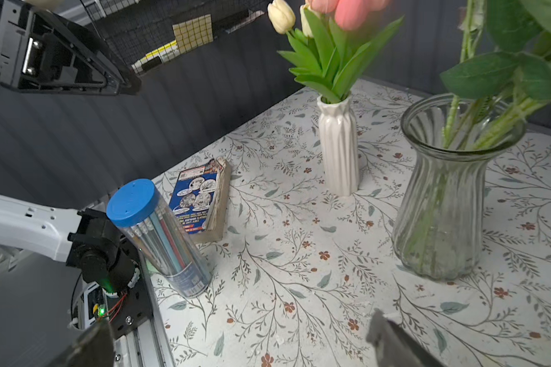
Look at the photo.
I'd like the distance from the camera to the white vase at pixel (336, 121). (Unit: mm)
It's 426 mm away.
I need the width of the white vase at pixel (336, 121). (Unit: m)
Best guess: 0.057 m.
